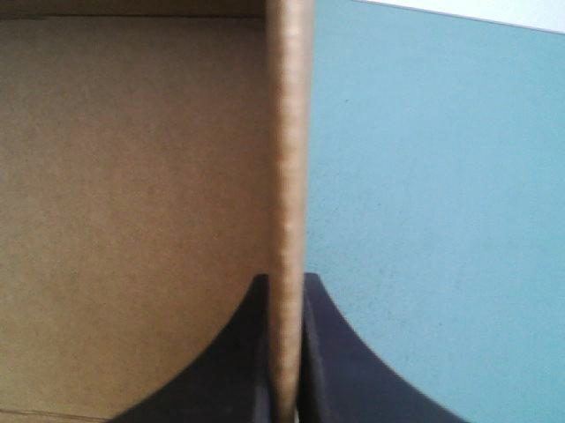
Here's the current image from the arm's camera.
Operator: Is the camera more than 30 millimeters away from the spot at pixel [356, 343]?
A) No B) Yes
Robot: B
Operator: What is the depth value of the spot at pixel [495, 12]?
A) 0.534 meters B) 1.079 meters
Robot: A
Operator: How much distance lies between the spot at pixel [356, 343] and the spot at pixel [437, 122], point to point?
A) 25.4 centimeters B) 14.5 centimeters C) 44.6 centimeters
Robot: C
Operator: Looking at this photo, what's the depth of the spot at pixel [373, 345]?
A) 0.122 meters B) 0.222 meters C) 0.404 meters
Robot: C
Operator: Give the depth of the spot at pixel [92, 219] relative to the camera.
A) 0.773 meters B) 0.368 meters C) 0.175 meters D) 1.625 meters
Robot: C
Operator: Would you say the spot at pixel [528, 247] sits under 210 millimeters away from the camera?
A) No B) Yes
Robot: A
